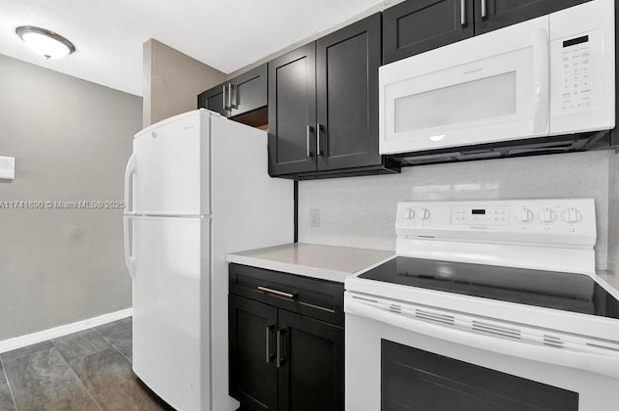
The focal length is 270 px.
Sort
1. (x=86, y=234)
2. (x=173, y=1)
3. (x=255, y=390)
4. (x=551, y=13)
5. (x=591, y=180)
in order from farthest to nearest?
(x=86, y=234) > (x=173, y=1) > (x=255, y=390) > (x=591, y=180) > (x=551, y=13)

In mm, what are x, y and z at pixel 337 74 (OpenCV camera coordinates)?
(153, -716, 1490)

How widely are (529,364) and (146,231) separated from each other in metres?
1.93

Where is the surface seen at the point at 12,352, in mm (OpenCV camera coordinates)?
(-2451, 1215, 2253)

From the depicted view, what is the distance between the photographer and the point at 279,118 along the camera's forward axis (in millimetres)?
1748

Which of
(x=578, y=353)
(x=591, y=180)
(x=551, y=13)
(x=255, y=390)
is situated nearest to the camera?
(x=578, y=353)

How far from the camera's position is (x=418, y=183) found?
61.4 inches

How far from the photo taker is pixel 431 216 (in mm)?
1407

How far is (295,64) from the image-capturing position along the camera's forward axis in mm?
1662

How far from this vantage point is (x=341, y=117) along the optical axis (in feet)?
4.86

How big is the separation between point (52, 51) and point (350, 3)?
7.44 ft

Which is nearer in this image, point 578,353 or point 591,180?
point 578,353

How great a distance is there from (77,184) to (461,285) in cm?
338

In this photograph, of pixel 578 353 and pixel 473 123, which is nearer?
pixel 578 353

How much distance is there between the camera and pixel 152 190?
1695 mm

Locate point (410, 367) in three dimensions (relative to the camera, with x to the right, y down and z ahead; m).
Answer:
(0.34, 0.55, 0.92)

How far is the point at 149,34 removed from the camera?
207 centimetres

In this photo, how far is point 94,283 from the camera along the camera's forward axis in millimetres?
2824

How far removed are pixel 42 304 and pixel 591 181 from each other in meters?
4.00

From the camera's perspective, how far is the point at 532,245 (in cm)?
115

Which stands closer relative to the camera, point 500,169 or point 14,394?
point 500,169

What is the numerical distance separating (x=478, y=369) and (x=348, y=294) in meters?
0.44

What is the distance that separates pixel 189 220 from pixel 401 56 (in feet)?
4.37
